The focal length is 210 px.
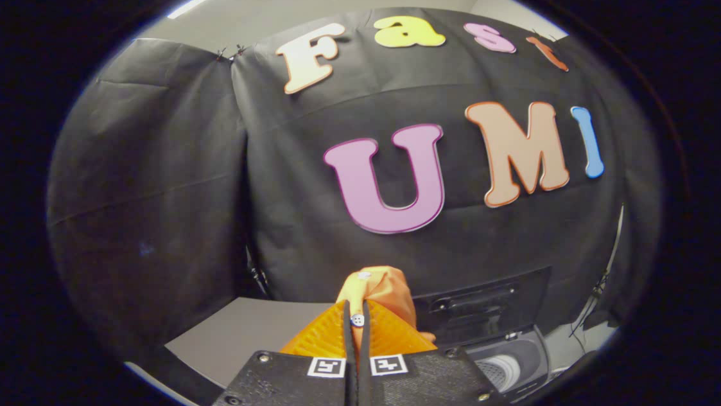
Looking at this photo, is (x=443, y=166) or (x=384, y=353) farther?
(x=443, y=166)

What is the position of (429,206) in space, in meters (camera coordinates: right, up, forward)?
(0.170, -0.008, 0.497)

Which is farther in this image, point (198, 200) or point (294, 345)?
point (198, 200)

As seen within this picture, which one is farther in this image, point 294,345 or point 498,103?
point 498,103

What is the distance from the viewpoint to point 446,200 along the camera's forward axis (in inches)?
19.13

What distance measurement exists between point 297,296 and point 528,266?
77.6cm

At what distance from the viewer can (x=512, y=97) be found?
0.383m

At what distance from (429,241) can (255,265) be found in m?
0.604

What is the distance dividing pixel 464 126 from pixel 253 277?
0.859m

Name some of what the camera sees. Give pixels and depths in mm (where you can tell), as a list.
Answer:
- black cloth wall (155, 187)
- plain grey tabletop (245, 335): 275 mm

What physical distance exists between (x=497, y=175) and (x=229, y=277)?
843 millimetres

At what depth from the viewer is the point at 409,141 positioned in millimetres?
476

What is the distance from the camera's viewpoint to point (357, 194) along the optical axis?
54.2 cm

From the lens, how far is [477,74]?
0.395m

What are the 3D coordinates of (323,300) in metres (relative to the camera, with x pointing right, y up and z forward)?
(-0.126, -0.372, 0.628)

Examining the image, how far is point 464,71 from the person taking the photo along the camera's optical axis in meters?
0.402

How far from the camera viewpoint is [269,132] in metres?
0.595

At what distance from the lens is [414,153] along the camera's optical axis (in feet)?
1.573
